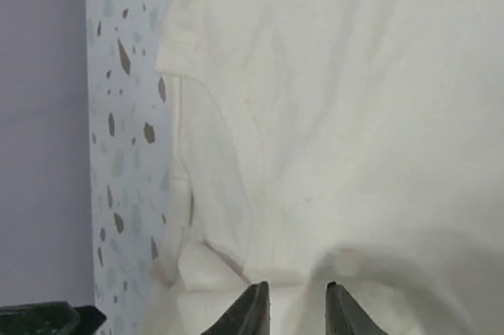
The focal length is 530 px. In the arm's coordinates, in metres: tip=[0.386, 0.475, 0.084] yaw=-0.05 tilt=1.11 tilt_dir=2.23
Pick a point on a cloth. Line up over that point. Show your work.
Cloth: at (444, 109)
Where the gripper would land: (437, 270)
Gap right in the image ≈ 0.004 m
Gap up in the image ≈ 0.056 m
Image right, in the arm's axes = (cos(yaw), sin(yaw)) = (cos(-0.05), sin(-0.05)) = (0.999, -0.050)
Image up, in the arm's axes = (-sin(yaw), cos(yaw)) = (0.050, 0.999)
Move = gap right × image right + gap up × image up = 0.004 × (0.999, -0.050) + 0.056 × (0.050, 0.999) = (0.007, 0.056) m
Goal = tip + move = (0.386, 0.475) + (0.007, 0.056) = (0.393, 0.531) m
Distance to move = √(0.007² + 0.056²) = 0.056 m
Lined up to begin with (within 0.02 m)? 0.056 ≥ 0.02, so no
